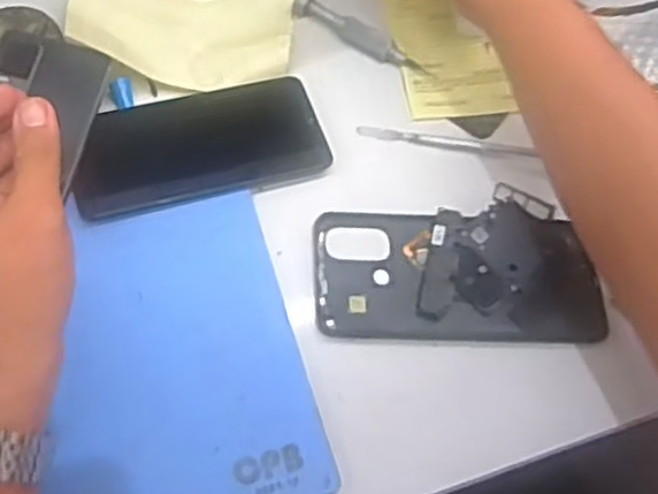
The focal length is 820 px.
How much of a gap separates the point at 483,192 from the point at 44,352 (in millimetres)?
292

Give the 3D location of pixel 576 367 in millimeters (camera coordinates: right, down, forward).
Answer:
(138, 67, 493)

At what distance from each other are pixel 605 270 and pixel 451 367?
0.325 ft

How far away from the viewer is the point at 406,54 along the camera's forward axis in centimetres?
55.3

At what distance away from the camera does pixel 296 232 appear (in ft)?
1.612

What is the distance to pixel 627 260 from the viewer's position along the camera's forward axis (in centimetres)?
44.0

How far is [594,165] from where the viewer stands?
0.446 m

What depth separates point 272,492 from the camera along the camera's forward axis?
43.4 centimetres

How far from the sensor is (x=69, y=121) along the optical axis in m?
0.470

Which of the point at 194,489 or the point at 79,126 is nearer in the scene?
the point at 194,489

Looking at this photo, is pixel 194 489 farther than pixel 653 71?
No

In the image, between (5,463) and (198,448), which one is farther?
(198,448)

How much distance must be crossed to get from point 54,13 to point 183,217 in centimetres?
16.2

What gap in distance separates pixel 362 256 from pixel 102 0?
24.1 centimetres

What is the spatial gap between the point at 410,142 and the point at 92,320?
229 mm

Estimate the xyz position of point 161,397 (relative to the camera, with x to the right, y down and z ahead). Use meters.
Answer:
(-0.091, 0.081, 0.439)

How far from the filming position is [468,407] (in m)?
0.479

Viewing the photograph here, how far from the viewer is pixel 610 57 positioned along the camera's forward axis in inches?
17.21

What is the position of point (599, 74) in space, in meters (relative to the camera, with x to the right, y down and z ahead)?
(0.138, -0.090, 0.438)

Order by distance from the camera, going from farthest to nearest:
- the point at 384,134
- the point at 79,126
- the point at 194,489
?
1. the point at 384,134
2. the point at 79,126
3. the point at 194,489

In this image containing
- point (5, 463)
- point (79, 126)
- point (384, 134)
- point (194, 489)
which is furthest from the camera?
point (384, 134)

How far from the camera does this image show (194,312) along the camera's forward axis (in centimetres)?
46.1

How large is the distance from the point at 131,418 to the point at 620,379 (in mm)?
272
